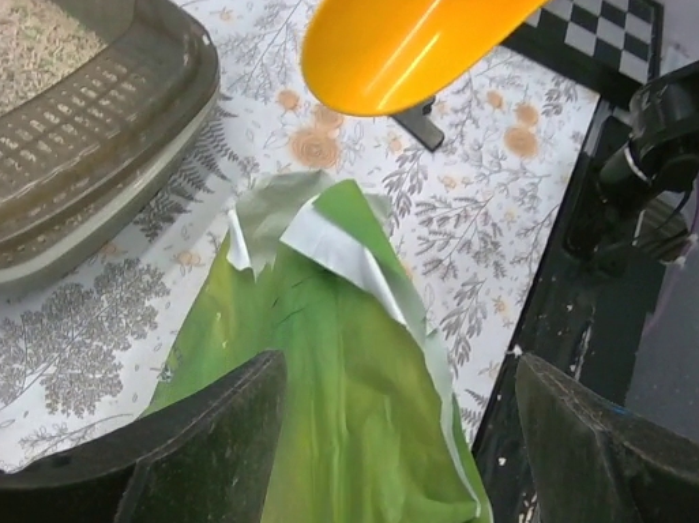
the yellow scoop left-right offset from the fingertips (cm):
left 0.4
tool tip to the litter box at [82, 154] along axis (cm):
20.1
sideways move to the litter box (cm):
left 20.3
